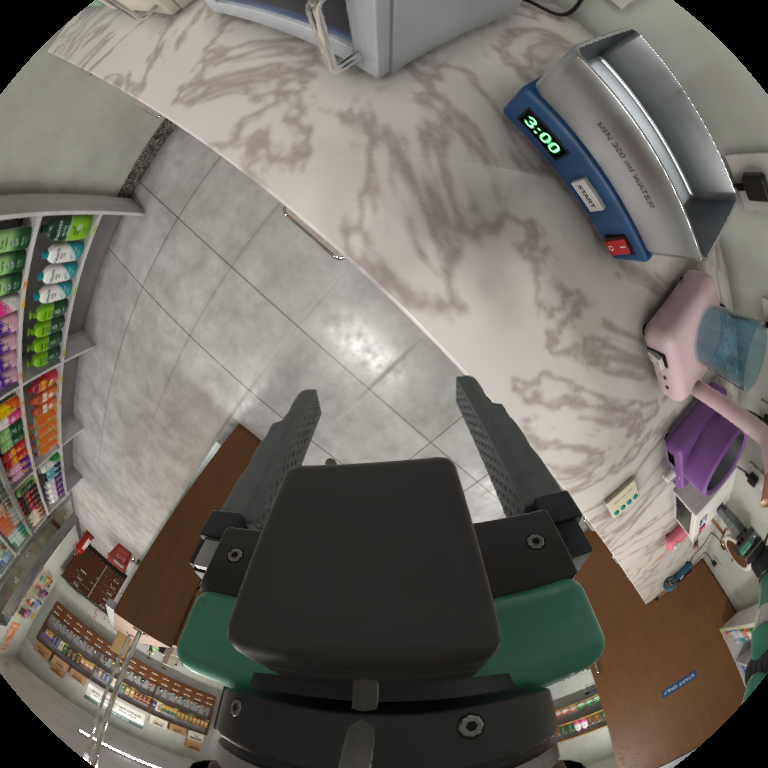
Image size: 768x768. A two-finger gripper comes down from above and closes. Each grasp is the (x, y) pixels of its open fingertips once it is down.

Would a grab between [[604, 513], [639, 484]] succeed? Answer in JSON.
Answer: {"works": true}

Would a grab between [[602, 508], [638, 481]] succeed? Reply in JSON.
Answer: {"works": true}

